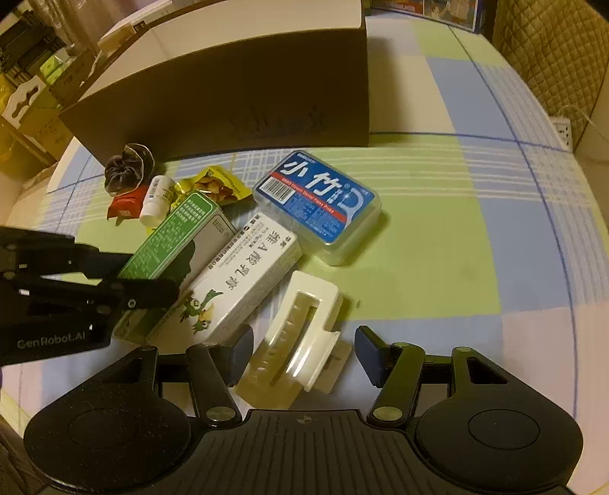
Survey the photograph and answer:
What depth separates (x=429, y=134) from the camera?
236 millimetres

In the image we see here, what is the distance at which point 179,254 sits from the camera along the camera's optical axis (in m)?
0.173

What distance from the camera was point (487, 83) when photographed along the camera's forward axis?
0.841 feet

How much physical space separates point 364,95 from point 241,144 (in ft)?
0.428

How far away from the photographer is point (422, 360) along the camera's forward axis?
82 mm

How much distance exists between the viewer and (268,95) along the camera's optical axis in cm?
19.8

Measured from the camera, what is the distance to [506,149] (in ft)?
0.707

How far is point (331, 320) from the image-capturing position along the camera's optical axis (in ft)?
0.537

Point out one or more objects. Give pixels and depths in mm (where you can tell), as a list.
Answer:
- checked tablecloth [437, 236]: 197 mm
- white rectangular medicine box [243, 274]: 185 mm
- cream plastic clip-like holder [300, 335]

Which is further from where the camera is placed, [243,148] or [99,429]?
[243,148]

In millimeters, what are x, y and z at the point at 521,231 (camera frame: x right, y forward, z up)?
(178, 183, 26)

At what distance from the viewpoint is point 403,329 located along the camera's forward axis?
17.7cm

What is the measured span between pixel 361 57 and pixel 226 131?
143 millimetres

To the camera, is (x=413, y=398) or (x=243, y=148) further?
(x=243, y=148)

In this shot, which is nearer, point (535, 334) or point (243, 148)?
point (535, 334)

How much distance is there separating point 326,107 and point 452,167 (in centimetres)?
12.1

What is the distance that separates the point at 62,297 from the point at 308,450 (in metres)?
0.118

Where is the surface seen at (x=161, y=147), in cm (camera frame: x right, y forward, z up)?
(-15.8, 26.7, 12.8)
